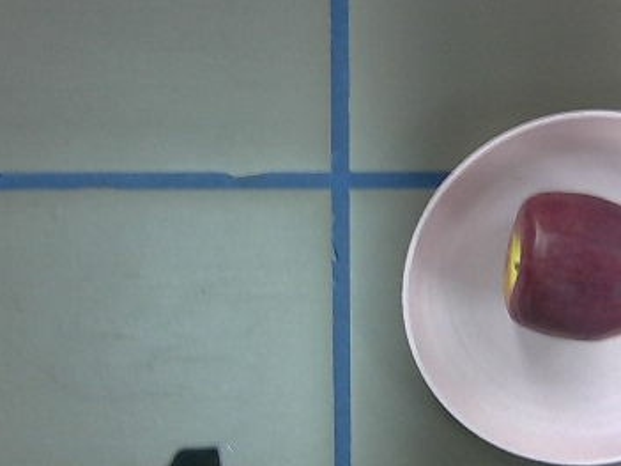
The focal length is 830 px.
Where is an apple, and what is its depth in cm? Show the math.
Pixel: (581, 263)
Opposite edges: (570, 338), (590, 195)
Apparent span = sqrt((590 - 570)^2 + (338 - 195)^2) = 144 px
Physical span: about 7.0 cm
Distance from the camera = focal length * physical span / apparent span = 830 * 7.0 / 144 = 40.3 cm
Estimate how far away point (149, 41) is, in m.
0.444
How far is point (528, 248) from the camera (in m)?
0.398
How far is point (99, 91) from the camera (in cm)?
44.9
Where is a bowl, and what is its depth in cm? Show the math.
Pixel: (565, 401)
Opposite edges: (588, 110), (588, 465)
Apparent span = 465 - 110 = 355 px
Physical span: about 19.7 cm
Distance from the camera = focal length * physical span / apparent span = 830 * 19.7 / 355 = 46.1 cm
